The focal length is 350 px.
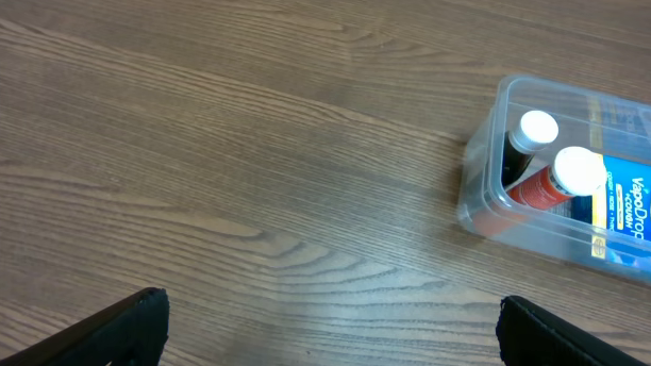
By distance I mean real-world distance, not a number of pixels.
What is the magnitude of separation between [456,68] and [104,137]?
412 mm

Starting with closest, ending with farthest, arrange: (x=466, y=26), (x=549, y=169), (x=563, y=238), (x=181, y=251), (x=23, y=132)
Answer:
(x=549, y=169) < (x=563, y=238) < (x=181, y=251) < (x=23, y=132) < (x=466, y=26)

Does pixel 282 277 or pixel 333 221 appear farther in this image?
pixel 333 221

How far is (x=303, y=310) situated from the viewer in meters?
0.312

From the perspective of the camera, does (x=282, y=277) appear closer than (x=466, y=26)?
Yes

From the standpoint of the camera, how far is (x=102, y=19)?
0.428 metres

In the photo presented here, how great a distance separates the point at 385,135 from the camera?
385 mm

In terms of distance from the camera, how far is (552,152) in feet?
1.240

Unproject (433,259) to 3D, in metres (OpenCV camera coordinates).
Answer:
(0.106, 0.074, 0.335)

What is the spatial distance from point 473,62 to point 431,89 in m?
0.076

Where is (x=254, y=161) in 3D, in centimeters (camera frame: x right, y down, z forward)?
(-7.4, -2.3, 36.5)

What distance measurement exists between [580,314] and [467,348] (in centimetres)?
11.9

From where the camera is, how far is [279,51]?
0.422 metres

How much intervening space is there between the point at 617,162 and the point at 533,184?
17.5 centimetres

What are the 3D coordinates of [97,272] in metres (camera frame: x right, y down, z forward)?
(-0.208, 0.082, 0.317)

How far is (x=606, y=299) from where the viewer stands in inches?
12.91

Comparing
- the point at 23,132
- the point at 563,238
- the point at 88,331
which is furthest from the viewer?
the point at 23,132

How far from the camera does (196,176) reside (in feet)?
1.169

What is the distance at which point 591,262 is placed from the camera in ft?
1.052

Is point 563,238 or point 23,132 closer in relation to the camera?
point 563,238

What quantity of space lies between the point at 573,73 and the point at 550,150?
137 millimetres

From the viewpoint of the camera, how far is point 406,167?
14.62 inches

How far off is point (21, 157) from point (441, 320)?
1.462 feet
